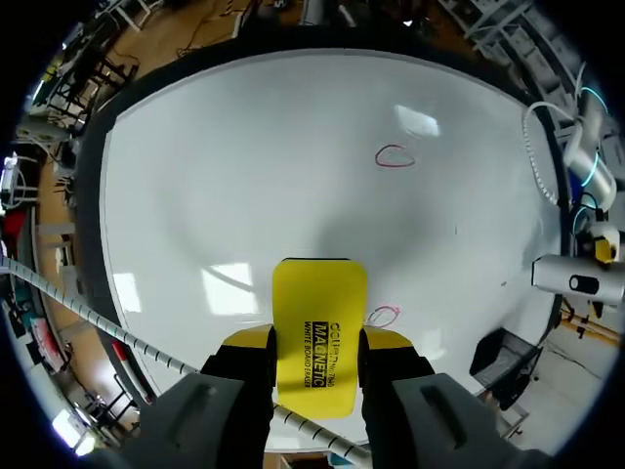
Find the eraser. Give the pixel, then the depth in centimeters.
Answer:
[319, 331], 9.1 centimeters

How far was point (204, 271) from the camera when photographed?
0.180 m

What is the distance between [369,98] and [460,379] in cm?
42.0

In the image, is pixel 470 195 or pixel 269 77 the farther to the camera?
pixel 470 195

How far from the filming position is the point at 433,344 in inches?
7.98

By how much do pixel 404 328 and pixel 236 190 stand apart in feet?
0.738

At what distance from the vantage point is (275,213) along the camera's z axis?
0.595ft

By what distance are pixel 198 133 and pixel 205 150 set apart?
0.085 feet

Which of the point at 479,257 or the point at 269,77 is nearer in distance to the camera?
the point at 269,77

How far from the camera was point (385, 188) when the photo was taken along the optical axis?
186mm

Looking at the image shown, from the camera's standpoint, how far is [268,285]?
7.29 inches

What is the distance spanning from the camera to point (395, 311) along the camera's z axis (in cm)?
19.5

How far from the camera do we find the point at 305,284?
95 mm

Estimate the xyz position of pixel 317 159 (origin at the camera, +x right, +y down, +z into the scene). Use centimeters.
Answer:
(0.0, -7.3, 18.1)

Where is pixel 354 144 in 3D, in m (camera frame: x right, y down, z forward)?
(0.035, -0.091, 0.181)

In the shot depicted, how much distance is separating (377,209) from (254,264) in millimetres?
125

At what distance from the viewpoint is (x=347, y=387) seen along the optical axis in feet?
0.289
